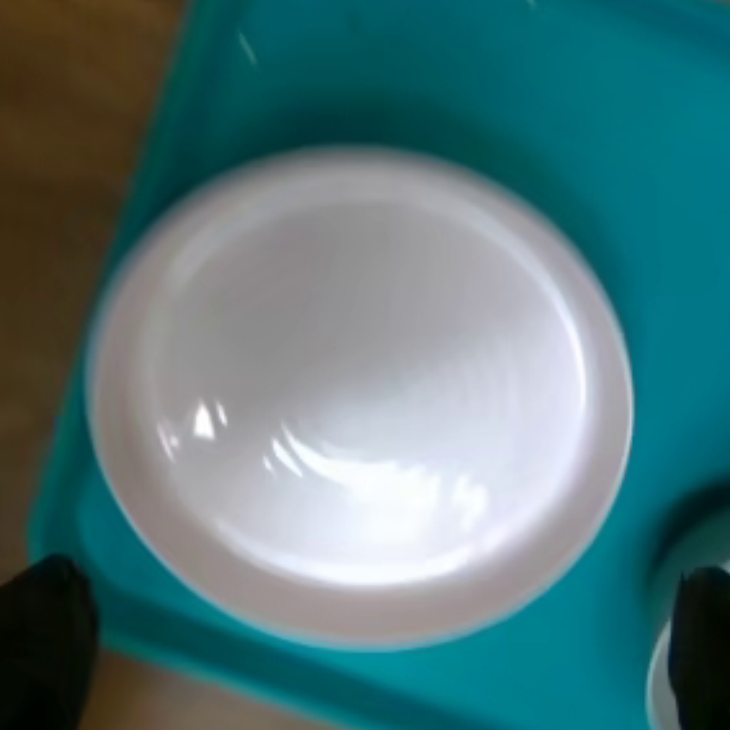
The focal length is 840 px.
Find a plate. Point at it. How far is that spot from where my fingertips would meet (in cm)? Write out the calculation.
Where the fingertips would meet: at (381, 602), depth ≈ 9.5 cm
Plate: at (362, 395), depth ≈ 29.7 cm
Ahead = object depth - fingertip depth = 29.7 - 9.5 = 20.2 cm
Right of the fingertips ≈ -0.9 cm
Down from the fingertips ≈ -0.2 cm
Total distance = √(ahead² + right² + down²) = √(20.2² + (-0.9)² + (-0.2)²) = 20.2 cm
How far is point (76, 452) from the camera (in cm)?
31.5
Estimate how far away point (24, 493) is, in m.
0.325
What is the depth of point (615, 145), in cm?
27.2
